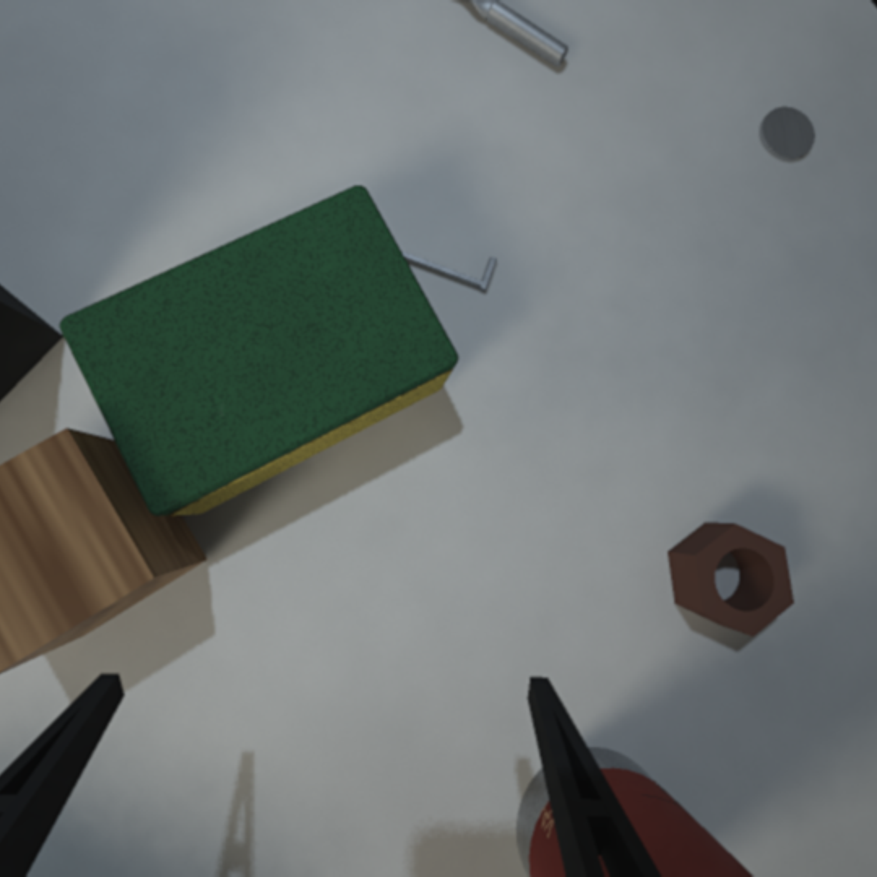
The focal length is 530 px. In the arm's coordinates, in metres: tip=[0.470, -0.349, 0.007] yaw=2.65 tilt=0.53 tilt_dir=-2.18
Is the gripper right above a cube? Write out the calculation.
Cube: at (46, 549)
Spot straight below the gripper: (346, 602)
Gap right in the image: about -0.074 m
Gap up in the image: about 0.020 m
Image right, in the arm's axes = (cos(yaw), sin(yaw)) = (cos(2.65), sin(2.65)) = (-0.882, 0.472)
Image up, in the arm's axes = (-sin(yaw), cos(yaw)) = (-0.472, -0.882)
Move = gap right * image right + gap up * image up = -0.074 * (-0.882, 0.472) + 0.020 * (-0.472, -0.882) = (0.056, -0.053) m
Target = tip + move = (0.470, -0.349) + (0.056, -0.053) = (0.526, -0.402) m
Distance to move = sqrt(0.056^2 + (-0.053)^2) = 0.077 m
Lined up (within 0.02 m)? 0.077 >= 0.02, so no
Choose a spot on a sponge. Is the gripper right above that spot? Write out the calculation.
Sponge: at (260, 353)
Spot straight below the gripper: (346, 602)
Gap right in the image: about -0.025 m
Gap up in the image: about 0.076 m
Image right, in the arm's axes = (cos(yaw), sin(yaw)) = (cos(2.65), sin(2.65)) = (-0.882, 0.472)
Image up, in the arm's axes = (-sin(yaw), cos(yaw)) = (-0.472, -0.882)
Move = gap right * image right + gap up * image up = -0.025 * (-0.882, 0.472) + 0.076 * (-0.472, -0.882) = (-0.014, -0.079) m
Target = tip + move = (0.470, -0.349) + (-0.014, -0.079) = (0.456, -0.428) m
Distance to move = sqrt((-0.014)^2 + (-0.079)^2) = 0.080 m
Lined up (within 0.02 m)? 0.080 >= 0.02, so no
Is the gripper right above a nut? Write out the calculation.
Nut: at (754, 583)
Spot straight below the gripper: (346, 602)
Gap right in the image: about 0.142 m
Gap up in the image: about 0.007 m
Image right, in the arm's axes = (cos(yaw), sin(yaw)) = (cos(2.65), sin(2.65)) = (-0.882, 0.472)
Image up, in the arm's axes = (-sin(yaw), cos(yaw)) = (-0.472, -0.882)
Move = gap right * image right + gap up * image up = 0.142 * (-0.882, 0.472) + 0.007 * (-0.472, -0.882) = (-0.129, 0.061) m
Target = tip + move = (0.470, -0.349) + (-0.129, 0.061) = (0.341, -0.288) m
Distance to move = sqrt((-0.129)^2 + 0.061^2) = 0.143 m
Lined up (within 0.02 m)? 0.143 >= 0.02, so no
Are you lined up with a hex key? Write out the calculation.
Hex key: at (453, 273)
Spot straight below the gripper: (346, 602)
Gap right in the image: about 0.037 m
Gap up in the image: about 0.118 m
Image right, in the arm's axes = (cos(yaw), sin(yaw)) = (cos(2.65), sin(2.65)) = (-0.882, 0.472)
Image up, in the arm's axes = (-sin(yaw), cos(yaw)) = (-0.472, -0.882)
Move = gap right * image right + gap up * image up = 0.037 * (-0.882, 0.472) + 0.118 * (-0.472, -0.882) = (-0.088, -0.087) m
Target = tip + move = (0.470, -0.349) + (-0.088, -0.087) = (0.382, -0.436) m
Distance to move = sqrt((-0.088)^2 + (-0.087)^2) = 0.124 m
Lined up (within 0.02 m)? 0.124 >= 0.02, so no
